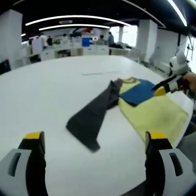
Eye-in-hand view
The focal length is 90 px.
The Euclidean distance from the yellow T-shirt near 156,117 to the spot at 108,133 measures 20.5 centimetres.
From the lens, the yellow T-shirt near 156,117 is about 27.6 centimetres away.
Of the spot at 49,132 and the white table near 21,98, the camera is farther from the white table near 21,98.
The range from the camera to the spot at 85,72 is 57.1 centimetres.
Looking at the spot at 77,164 and the spot at 108,133, the one further back is the spot at 108,133.
Seen from the camera, the spot at 69,26 lies at a depth of 407.5 centimetres.
